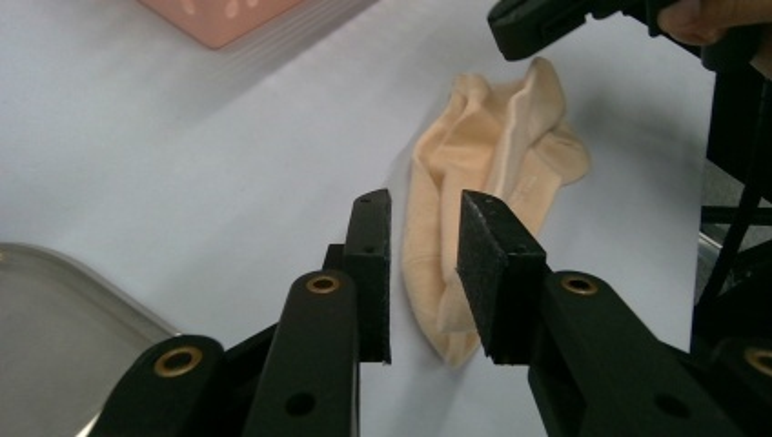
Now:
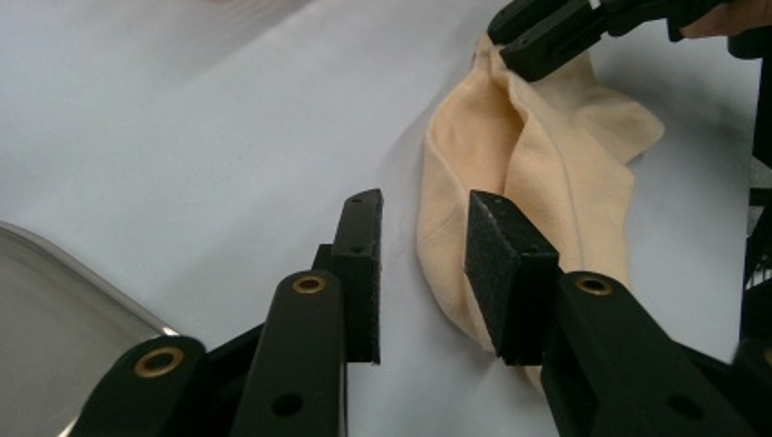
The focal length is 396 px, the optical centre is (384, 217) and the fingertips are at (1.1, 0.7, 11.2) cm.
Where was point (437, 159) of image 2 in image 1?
[424, 175]
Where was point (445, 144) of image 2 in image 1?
[430, 161]
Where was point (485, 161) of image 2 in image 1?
[465, 175]
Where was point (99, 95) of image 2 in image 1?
[122, 137]
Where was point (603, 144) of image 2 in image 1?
[552, 169]
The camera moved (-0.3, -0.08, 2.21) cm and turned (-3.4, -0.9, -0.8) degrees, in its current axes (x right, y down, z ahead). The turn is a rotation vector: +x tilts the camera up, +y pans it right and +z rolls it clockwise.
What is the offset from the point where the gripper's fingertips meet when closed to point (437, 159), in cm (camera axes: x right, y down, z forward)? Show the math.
Same point in image 1: (424, 175)
Lens distortion: small
Without the rotation = (424, 175) rotated by (3.4, 0.9, 0.8) degrees = (431, 152)
Disparity in y = 152 - 159 = -7 px, too small to triangulate
Depth ≈ 16.2 cm
Right of the camera = (x - centre x) × depth / focal length = (437 - 384) × 16.2 / 396 = 2.2 cm
Down from the camera = (y - centre y) × depth / focal length = (159 - 217) × 16.2 / 396 = -2.4 cm
From the fingertips = (right, down, depth) - fingertips = (2.2, -2.4, 16.2) - (1.1, 0.7, 11.2) = (1.1, -3.1, 5.0) cm
Would closing now pinch that exact spot? no
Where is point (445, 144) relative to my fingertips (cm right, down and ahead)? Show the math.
Same point in image 1: (430, 161)
Lens distortion: small
Without the rotation = (430, 161) rotated by (3.4, 0.9, 0.8) degrees = (438, 137)
Disparity in x = 438 - 445 = -7 px, too small to triangulate
Depth ≈ 17.2 cm
Right of the camera = (x - centre x) × depth / focal length = (445 - 384) × 17.2 / 396 = 2.6 cm
Down from the camera = (y - centre y) × depth / focal length = (144 - 217) × 17.2 / 396 = -3.2 cm
From the fingertips = (right, down, depth) - fingertips = (2.6, -3.2, 17.2) - (1.1, 0.7, 11.2) = (1.5, -3.9, 6.0) cm
Would closing now pinch that exact spot? no
